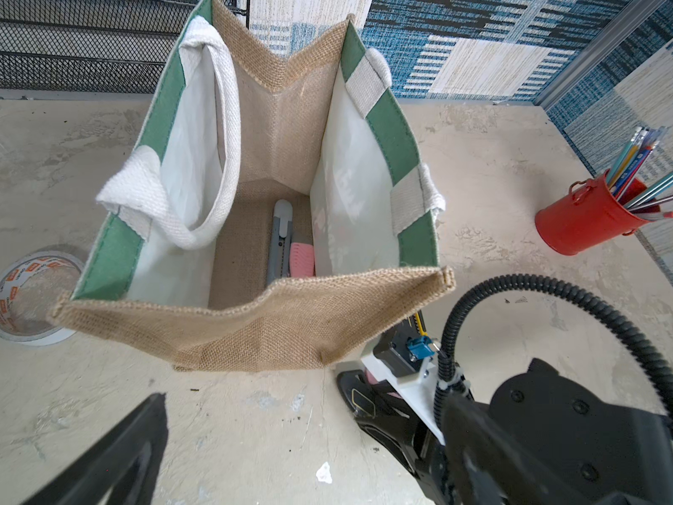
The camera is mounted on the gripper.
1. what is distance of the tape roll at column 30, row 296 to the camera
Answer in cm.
28cm
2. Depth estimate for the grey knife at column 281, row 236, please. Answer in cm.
38cm
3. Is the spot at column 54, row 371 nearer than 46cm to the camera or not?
yes
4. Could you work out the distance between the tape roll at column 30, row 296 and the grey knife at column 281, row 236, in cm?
29cm
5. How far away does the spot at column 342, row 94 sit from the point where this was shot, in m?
0.26m
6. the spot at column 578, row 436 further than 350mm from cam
no
